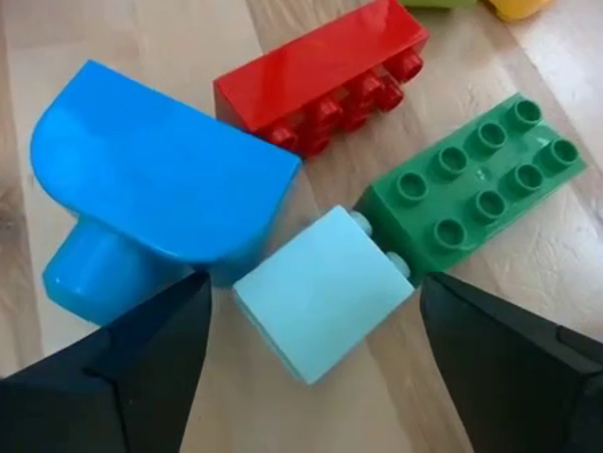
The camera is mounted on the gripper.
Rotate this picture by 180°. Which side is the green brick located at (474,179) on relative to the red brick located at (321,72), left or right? left
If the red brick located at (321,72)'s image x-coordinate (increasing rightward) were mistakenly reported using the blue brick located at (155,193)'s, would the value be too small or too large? too small
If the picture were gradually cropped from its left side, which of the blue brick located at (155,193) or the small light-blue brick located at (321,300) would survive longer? the small light-blue brick
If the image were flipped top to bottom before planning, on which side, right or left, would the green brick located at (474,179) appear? right
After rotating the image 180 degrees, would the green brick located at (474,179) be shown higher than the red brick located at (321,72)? yes
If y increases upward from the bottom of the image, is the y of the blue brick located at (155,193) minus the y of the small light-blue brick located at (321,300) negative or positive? positive
